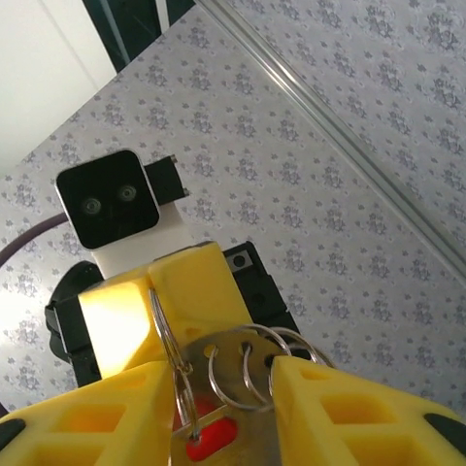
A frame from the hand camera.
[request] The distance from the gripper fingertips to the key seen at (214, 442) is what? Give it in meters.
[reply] 0.022
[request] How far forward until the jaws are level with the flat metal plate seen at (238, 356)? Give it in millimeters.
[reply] 13
